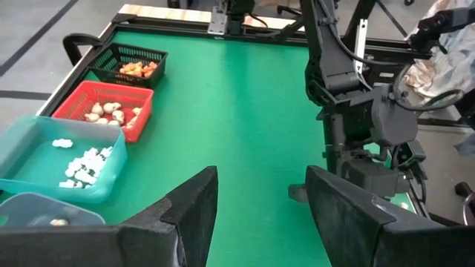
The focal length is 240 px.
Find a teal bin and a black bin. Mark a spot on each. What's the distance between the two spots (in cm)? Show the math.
Teal bin: at (35, 162), depth ≈ 42.5 cm
Black bin: at (119, 54), depth ≈ 61.9 cm
Difference in the image plane ≈ 26.4 cm
Depth difference = 61.9 − 42.5 = 19.4 cm
Distance = √(difference in the image plane² + depth difference²) = √(26.4² + 19.4²) = 32.8 cm
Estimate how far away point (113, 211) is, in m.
0.39
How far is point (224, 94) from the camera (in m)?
0.60
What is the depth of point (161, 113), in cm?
53.6
